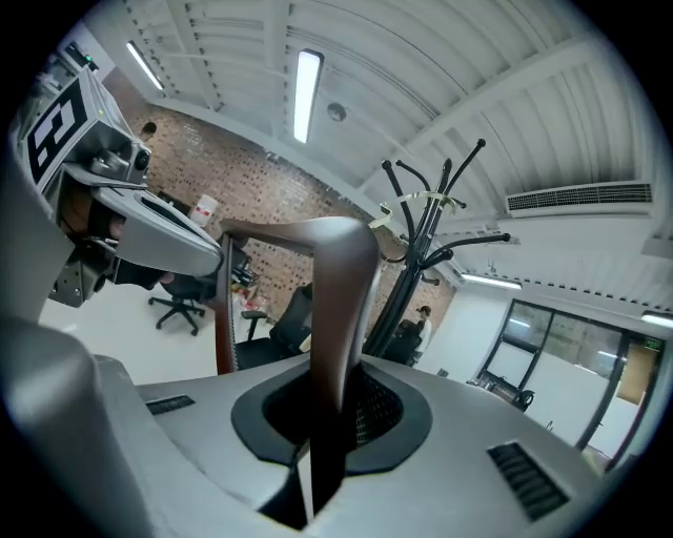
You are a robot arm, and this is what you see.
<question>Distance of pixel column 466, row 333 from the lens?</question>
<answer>414 cm</answer>
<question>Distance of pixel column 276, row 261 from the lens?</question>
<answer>327 cm</answer>
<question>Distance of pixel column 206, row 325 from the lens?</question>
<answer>209 cm</answer>
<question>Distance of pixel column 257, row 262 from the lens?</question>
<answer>313 cm</answer>
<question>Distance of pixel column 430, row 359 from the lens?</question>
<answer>467 cm</answer>
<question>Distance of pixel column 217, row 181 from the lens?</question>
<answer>260 cm</answer>
